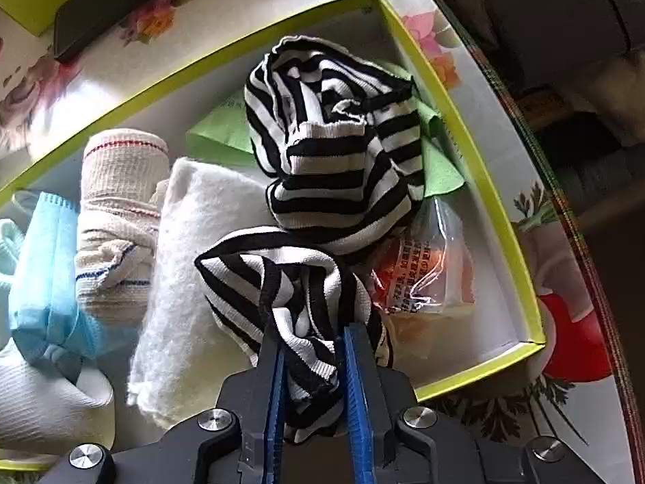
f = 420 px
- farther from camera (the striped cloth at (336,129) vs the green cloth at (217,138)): The green cloth.
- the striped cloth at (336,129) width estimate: 6.2 cm.
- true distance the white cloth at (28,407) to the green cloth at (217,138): 14.7 cm.
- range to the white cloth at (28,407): 13.8 cm.
